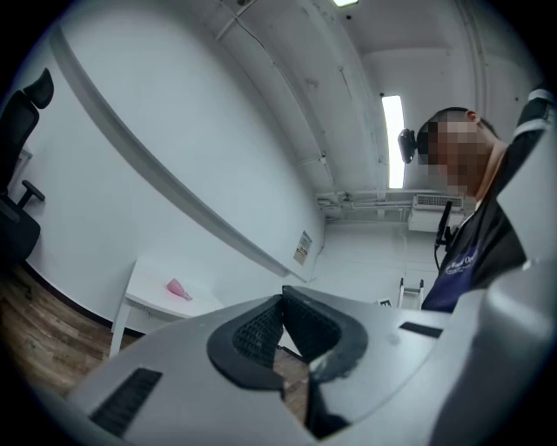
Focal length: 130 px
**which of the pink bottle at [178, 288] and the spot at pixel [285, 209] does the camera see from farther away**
I'd go with the spot at pixel [285, 209].

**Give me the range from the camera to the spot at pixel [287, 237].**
1.94 meters, roughly.

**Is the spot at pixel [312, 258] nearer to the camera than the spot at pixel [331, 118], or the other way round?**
The spot at pixel [331, 118] is nearer the lens.

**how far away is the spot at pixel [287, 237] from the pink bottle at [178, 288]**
1.49 meters

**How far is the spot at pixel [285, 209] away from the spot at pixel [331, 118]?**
roughly 1.49 meters

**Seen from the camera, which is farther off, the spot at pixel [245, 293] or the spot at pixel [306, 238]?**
Farther: the spot at pixel [306, 238]

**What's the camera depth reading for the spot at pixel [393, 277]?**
Depth: 1.77 meters.

